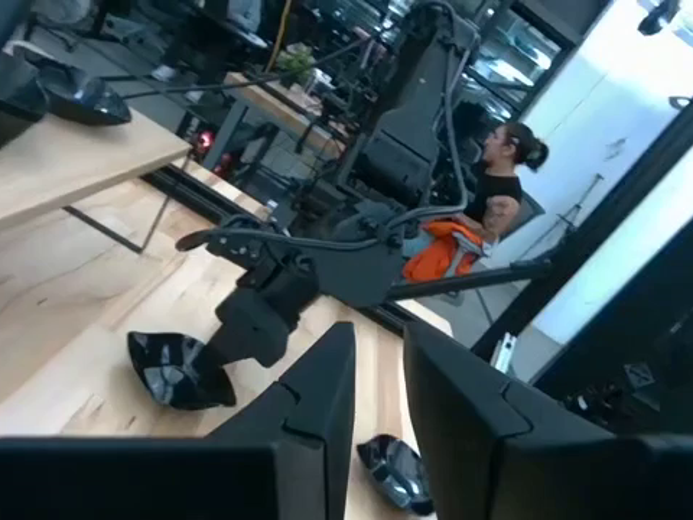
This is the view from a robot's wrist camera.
Question: If I'm looking through this camera, how far away is point (417, 192)? Use metres. Reply in plain English.
Answer: Close to 0.376m.

Question: Note to self: check how much farther point (576, 88) is from the camera than point (682, 308). Use metres. Reply in plain English.
Answer: The gap is 1.196m.

Question: How far apart, point to point, are point (417, 192) and point (345, 405)? Use metres. Reply in plain English.
Answer: Roughly 0.316m in a straight line.

Question: Tell me the distance from the viewpoint to point (345, 405). Use metres. Reply in plain English.
Answer: The camera is 0.075m from point (345, 405).

Question: Tell me how far it is between point (6, 267) and point (682, 308). Use metres. Reply in plain English.
Answer: My estimate is 2.971m.

Question: Next, the distance between point (576, 88) and point (529, 357). Use metres. Reply in plain English.
Answer: Estimated: 2.141m.

Question: how much behind point (61, 348) is point (529, 357)
Use metres. Reply in plain English.
Answer: 2.893m more distance.

